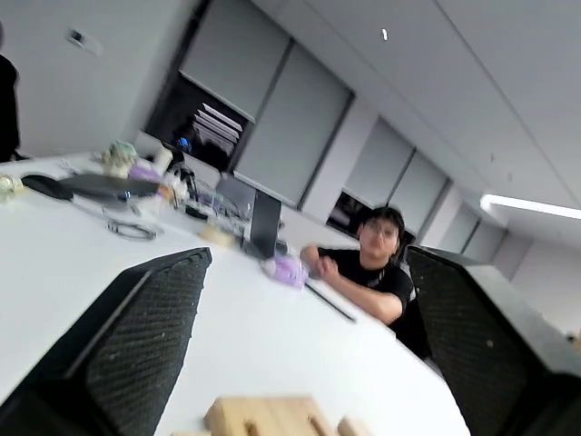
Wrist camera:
Depth reading at the spot at (398,218)?
Answer: about 116.5 cm
Measured from the camera, is the spot at (451,375) farther than the spot at (400,286)?
Answer: no
Between the spot at (39,339) and the spot at (274,285), how much farther out is the latter?
Answer: about 54.6 cm
So how far away from us is the spot at (263,409) in this picture?
Answer: about 29.6 cm
Can you tell how far the spot at (389,343) is from the camera?
Answer: about 83.0 cm
Give the 3D distance separating the spot at (398,218) and the spot at (400,286).
Answer: about 28.5 cm
